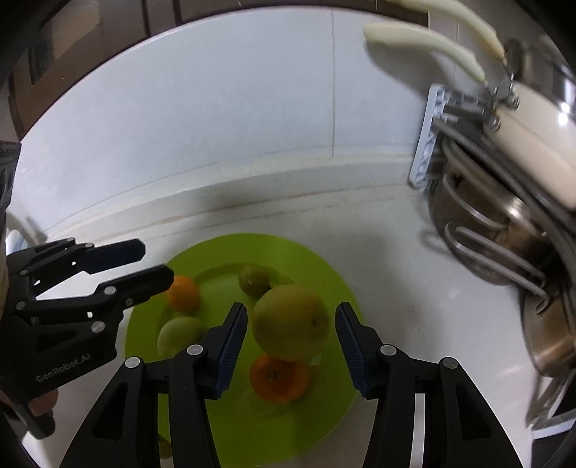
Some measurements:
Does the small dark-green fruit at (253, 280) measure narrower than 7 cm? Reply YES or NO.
YES
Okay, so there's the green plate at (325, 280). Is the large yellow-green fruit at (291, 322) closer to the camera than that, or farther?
Closer
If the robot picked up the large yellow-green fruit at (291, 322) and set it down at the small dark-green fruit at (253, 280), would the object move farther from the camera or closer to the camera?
Farther
